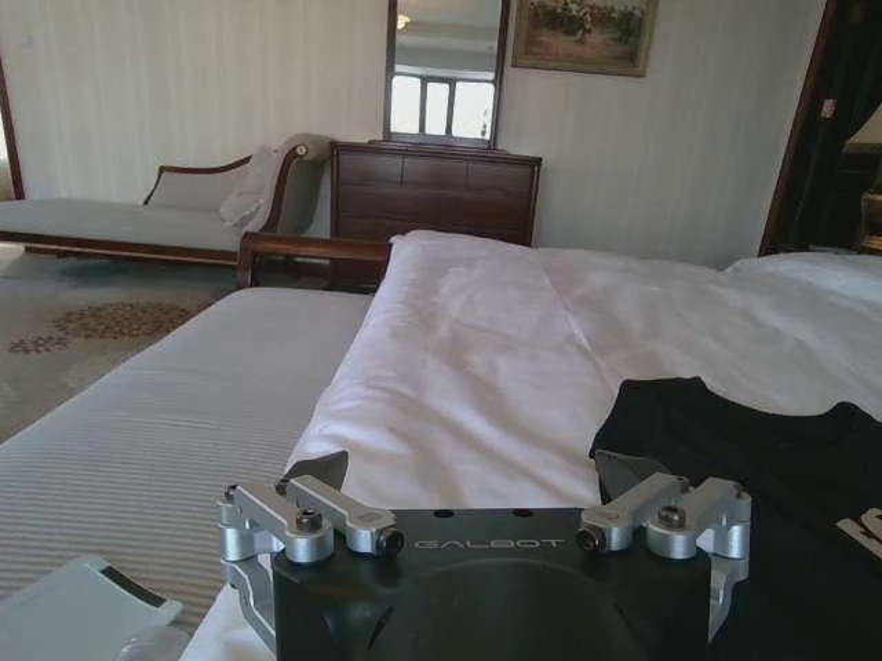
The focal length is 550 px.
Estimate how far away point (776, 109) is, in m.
3.221
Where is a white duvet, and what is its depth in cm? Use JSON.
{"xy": [470, 395], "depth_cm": 56.7}
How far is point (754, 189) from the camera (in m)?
3.363
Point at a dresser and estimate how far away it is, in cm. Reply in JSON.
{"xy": [393, 189], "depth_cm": 293.7}
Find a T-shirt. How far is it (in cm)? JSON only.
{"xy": [809, 468], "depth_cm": 47.2}
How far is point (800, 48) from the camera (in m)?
3.121
